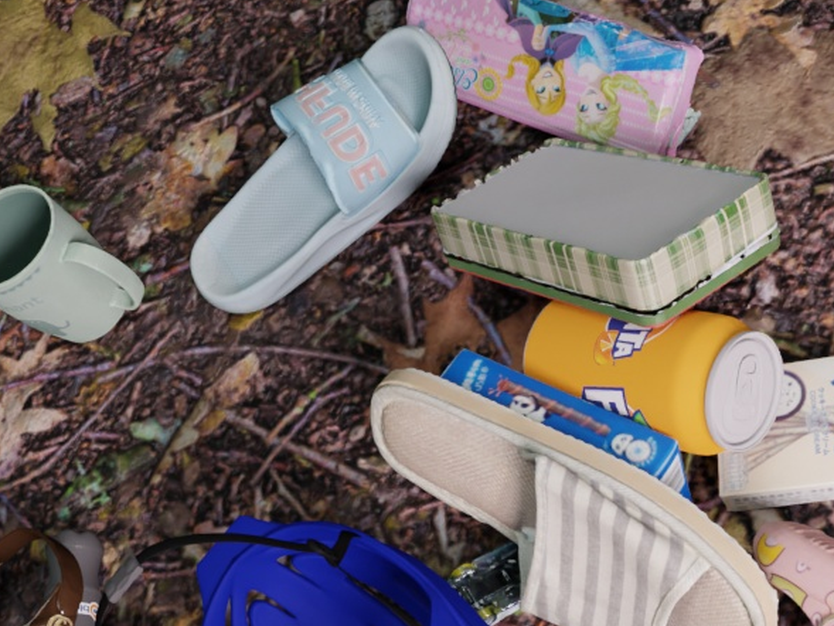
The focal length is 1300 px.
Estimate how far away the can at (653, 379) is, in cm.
75.4
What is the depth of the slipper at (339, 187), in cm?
90.7
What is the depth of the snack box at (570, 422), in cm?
76.2
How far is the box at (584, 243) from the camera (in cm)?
78.5
